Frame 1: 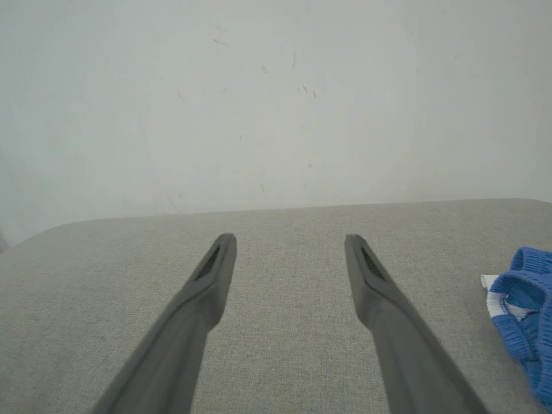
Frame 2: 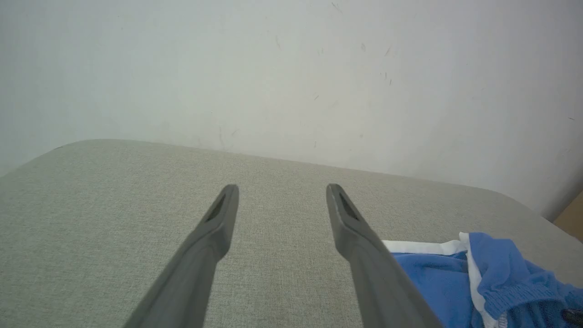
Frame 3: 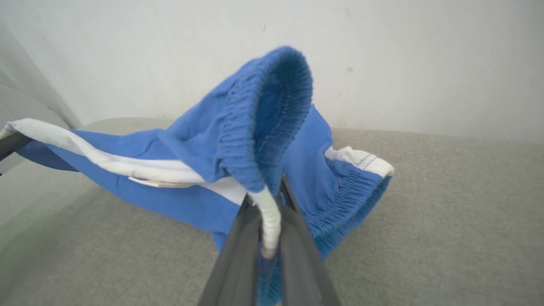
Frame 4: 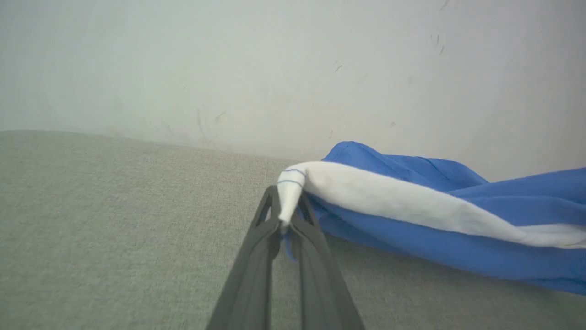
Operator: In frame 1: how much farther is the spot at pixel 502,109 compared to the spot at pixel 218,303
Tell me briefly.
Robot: 43.2 cm more distance.
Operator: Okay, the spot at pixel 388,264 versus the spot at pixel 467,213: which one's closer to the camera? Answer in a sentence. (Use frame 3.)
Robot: That would be the spot at pixel 388,264.
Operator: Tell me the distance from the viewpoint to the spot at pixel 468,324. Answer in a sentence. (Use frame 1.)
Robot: It's 24.3 cm away.
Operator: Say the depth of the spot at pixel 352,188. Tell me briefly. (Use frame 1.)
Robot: Approximately 65.9 cm.
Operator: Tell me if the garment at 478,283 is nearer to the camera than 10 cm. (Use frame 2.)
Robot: No
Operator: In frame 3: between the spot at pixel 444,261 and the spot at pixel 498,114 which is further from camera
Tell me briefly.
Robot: the spot at pixel 498,114
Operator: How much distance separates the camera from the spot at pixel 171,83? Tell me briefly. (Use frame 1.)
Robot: Looks like 64.0 cm.
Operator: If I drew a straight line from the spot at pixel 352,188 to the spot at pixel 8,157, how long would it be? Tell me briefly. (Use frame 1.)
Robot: 97.8 cm
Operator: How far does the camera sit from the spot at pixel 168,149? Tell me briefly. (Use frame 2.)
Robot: Depth: 43.5 cm.
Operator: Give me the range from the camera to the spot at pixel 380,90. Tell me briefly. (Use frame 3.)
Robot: Roughly 36.9 cm from the viewpoint.
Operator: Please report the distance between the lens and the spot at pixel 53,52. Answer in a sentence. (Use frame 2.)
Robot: Its depth is about 49.1 cm.
